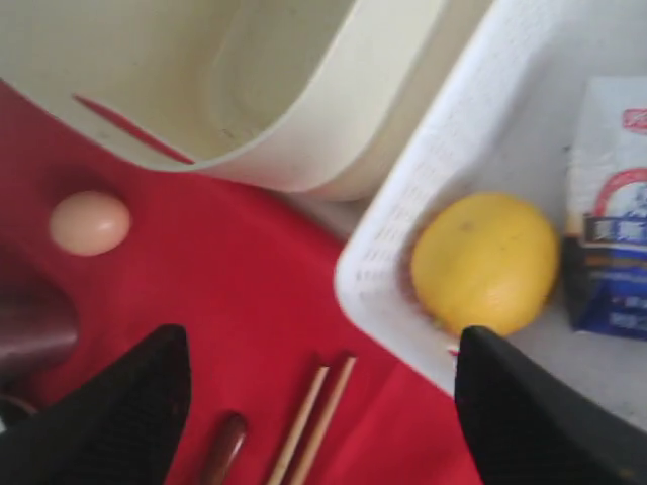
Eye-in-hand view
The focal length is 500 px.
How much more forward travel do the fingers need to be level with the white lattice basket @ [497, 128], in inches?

5.5

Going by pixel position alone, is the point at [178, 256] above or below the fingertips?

above

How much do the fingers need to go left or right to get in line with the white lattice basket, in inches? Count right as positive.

3.3

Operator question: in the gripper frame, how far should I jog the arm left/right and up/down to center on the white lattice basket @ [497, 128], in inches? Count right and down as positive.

3.3, -1.2

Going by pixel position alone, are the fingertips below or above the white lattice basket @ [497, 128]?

below

